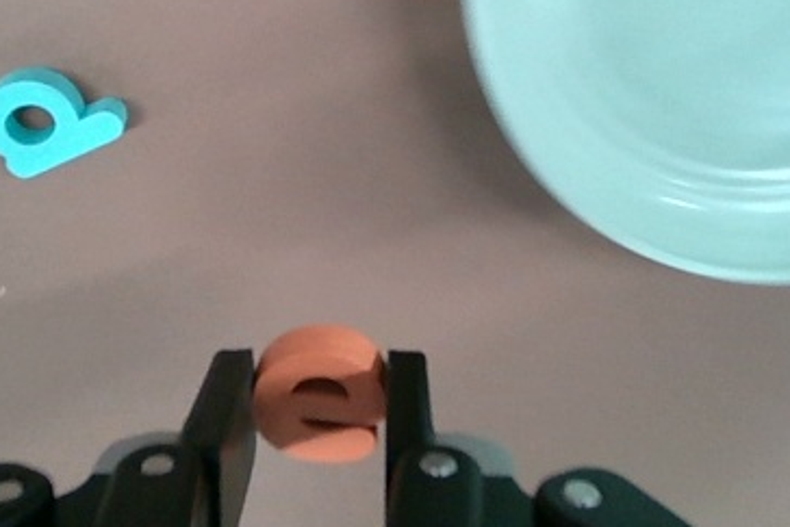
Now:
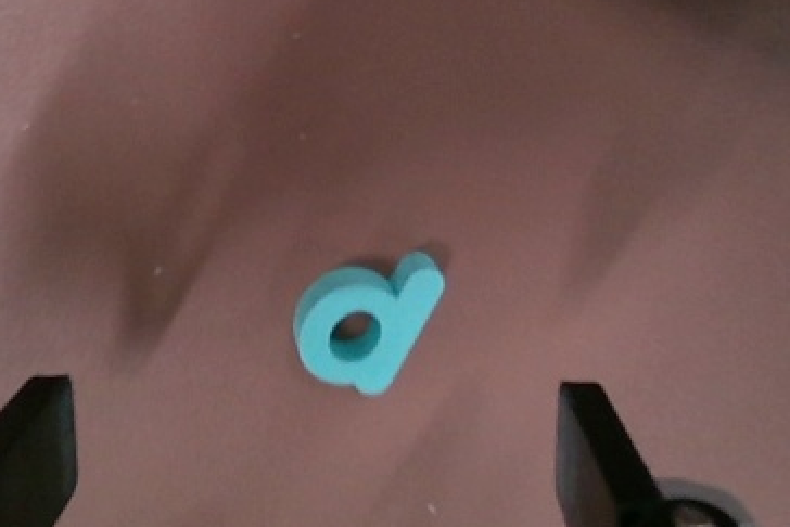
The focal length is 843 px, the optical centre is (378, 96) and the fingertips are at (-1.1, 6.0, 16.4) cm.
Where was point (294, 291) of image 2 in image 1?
[10, 64]
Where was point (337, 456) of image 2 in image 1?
out of view
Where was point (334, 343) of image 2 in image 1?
[11, 118]
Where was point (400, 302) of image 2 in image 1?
[79, 124]
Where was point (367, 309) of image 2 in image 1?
[53, 112]
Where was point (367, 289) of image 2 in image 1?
[63, 99]
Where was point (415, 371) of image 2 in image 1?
[60, 181]
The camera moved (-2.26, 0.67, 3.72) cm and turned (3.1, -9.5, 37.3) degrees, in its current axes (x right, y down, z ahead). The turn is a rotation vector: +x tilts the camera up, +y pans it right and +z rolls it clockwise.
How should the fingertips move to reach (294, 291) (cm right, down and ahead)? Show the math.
Same point in image 1: (10, 64)
Lens distortion: small
Without the rotation = (10, 64) rotated by (-3.1, 9.5, -37.3) degrees = (222, 283)
Parallax in x = 222 − 294 = -72 px
Pixels from centre = 222 − 378 = -156 px
Depth = (focal length × move right − pixels from centre × move ahead) / parallax = (843 × (-2.26) − (-156) × 3.72) / (-72) = (-1905.18 − (-580.32)) / (-72) = -1324.86 / (-72) = 18.4 cm
Right of the camera = (x − centre x) × depth / focal length = (294 − 378) × 18.4 / 843 = -1.8 cm
Down from the camera = (y − centre y) × depth / focal length = (291 − 96) × 18.4 / 843 = 4.3 cm
From the fingertips = (right, down, depth) − fingertips = (-1.8, 4.3, 18.4) − (-1.1, 6.0, 16.4) = (-0.7, -1.7, 2.0) cm
Between the fingers? no
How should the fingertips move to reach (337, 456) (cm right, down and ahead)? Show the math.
Same point in image 1: out of view, so can't triangulate
Estimated depth ≈ 19.2 cm
Right of the camera = (x − centre x) × depth / focal length = (337 − 378) × 19.2 / 843 = -0.9 cm
Down from the camera = (y − centre y) × depth / focal length = (456 − 96) × 19.2 / 843 = 8.2 cm
From the fingertips = (right, down, depth) − fingertips = (-0.9, 8.2, 19.2) − (-1.1, 6.0, 16.4) = (0.2, 2.2, 2.8) cm
Between the fingers? no
